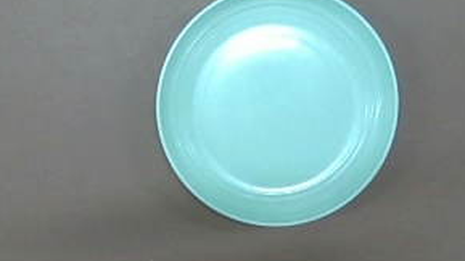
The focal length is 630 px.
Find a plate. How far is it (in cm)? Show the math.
Location: (279, 92)
Endpoints: (156, 104), (398, 104)
Apparent size = 398 - 156 = 242 px
Physical size ≈ 19.7 cm
Depth = focal length × physical size / apparent size = 630 × 19.7 / 242 = 51.3 cm
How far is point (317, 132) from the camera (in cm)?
53.0
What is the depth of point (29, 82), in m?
0.53
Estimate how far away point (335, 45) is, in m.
0.52
